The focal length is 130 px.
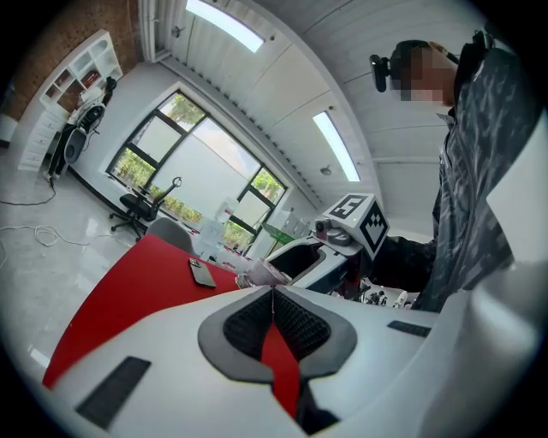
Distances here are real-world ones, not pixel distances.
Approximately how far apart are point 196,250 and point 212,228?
470mm

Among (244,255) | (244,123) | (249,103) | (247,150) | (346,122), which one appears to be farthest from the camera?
(244,255)

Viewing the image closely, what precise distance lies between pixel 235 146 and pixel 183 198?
164.1 cm

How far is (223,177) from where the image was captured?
2687mm

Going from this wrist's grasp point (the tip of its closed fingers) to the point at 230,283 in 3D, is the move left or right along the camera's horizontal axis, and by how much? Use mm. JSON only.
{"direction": "left", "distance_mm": 191}

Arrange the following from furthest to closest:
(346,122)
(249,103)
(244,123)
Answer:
1. (244,123)
2. (249,103)
3. (346,122)

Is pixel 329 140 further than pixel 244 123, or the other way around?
pixel 244 123

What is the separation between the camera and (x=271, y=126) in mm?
2229

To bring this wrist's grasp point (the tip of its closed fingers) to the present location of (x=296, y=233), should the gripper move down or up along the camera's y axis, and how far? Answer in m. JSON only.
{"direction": "down", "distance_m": 0.236}

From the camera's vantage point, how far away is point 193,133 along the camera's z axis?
7.047ft

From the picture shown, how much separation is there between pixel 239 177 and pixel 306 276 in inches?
120.37

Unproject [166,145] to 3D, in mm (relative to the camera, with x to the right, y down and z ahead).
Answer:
(-2110, -1518, 1918)

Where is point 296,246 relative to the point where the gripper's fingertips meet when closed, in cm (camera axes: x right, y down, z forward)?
(3.3, -1.1, 11.0)

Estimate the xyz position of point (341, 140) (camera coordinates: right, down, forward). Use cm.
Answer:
(86.6, -103.9, 138.0)

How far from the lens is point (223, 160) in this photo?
8.573ft

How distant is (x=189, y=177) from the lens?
231.1 centimetres

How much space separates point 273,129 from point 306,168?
1.179 meters

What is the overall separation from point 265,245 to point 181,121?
327.2 cm

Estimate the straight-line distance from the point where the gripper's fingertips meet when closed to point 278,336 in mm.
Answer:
377

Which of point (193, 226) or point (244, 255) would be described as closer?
point (193, 226)

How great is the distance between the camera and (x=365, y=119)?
47.60 inches

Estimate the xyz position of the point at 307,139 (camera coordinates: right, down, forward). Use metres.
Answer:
(0.640, -1.521, 2.113)

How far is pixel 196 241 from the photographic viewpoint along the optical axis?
2.001 metres

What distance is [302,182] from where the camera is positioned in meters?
3.385

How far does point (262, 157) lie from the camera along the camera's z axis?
288.3 cm

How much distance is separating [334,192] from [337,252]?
11.187 feet

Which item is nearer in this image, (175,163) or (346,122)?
(346,122)
